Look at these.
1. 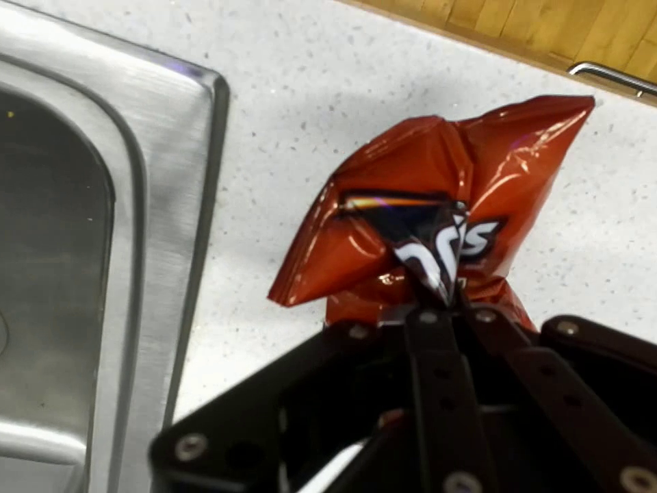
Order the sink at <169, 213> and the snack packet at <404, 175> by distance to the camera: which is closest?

snack packet

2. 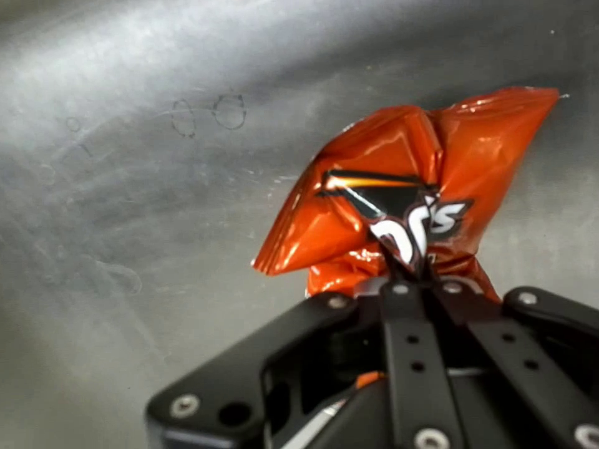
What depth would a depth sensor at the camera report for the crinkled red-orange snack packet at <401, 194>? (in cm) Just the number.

13.9

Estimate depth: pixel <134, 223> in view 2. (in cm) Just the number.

25.1

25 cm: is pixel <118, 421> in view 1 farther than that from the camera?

yes

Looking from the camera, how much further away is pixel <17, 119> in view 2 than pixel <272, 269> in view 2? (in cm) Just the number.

7.4

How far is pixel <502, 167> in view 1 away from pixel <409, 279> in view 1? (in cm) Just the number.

4.1

